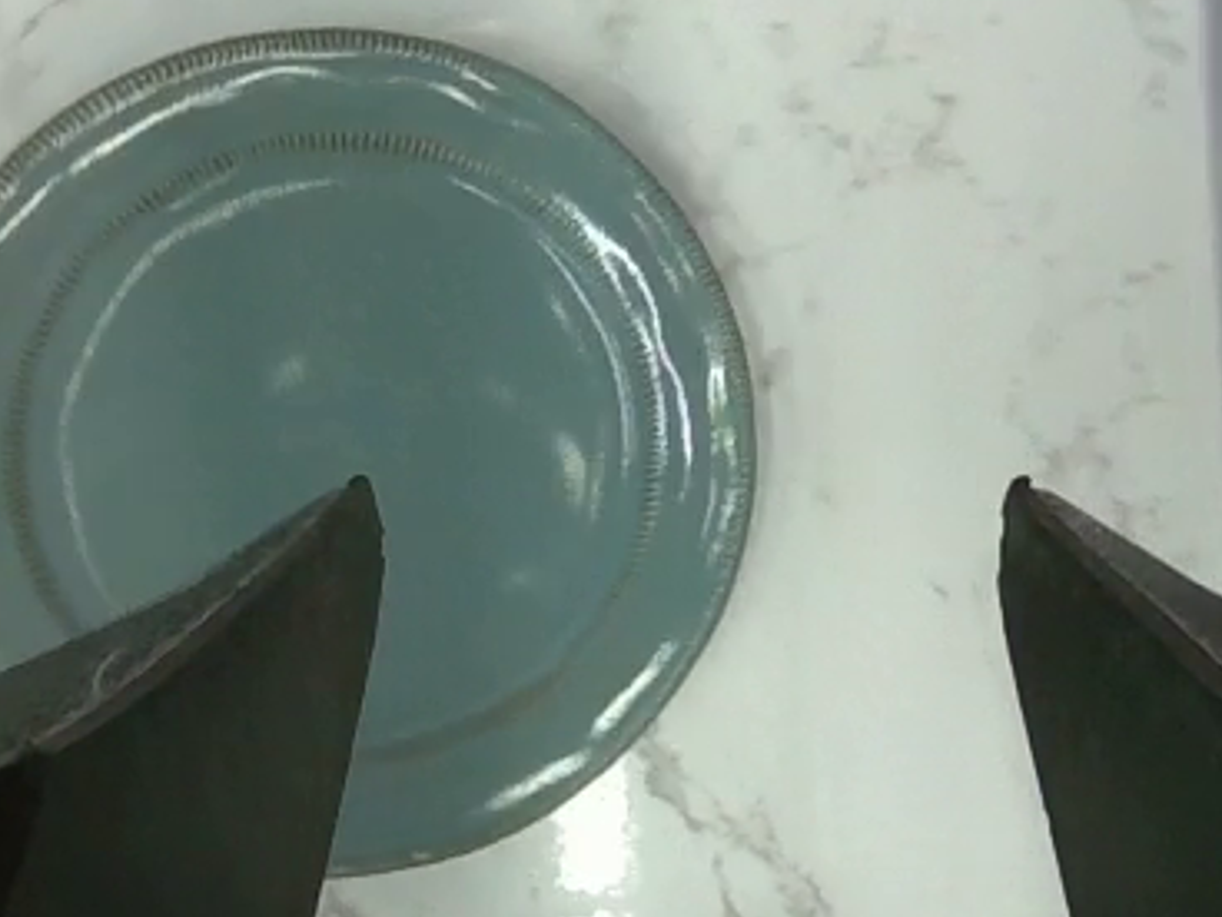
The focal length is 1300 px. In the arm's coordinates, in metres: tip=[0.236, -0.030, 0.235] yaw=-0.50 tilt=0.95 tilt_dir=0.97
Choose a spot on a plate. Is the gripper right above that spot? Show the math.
Plate: pixel (313, 430)
Where the gripper would land: (584, 485)
Gap right in the picture ≈ -0.075 m
Gap up in the picture ≈ 0.016 m
Picture right, in the arm's axes = (cos(yaw), sin(yaw)) = (cos(-0.50), sin(-0.50)) = (0.878, -0.479)
Picture up, in the arm's axes = (-sin(yaw), cos(yaw)) = (0.479, 0.878)
Move = gap right × picture right + gap up × picture up = -0.075 × (0.878, -0.479) + 0.016 × (0.479, 0.878) = (-0.058, 0.050) m
Target = tip + move = (0.236, -0.030) + (-0.058, 0.050) = (0.178, 0.020) m
Length of the move = √((-0.058)² + 0.050²) = 0.077 m
Lined up (within 0.02 m)? 0.077 ≥ 0.02, so no
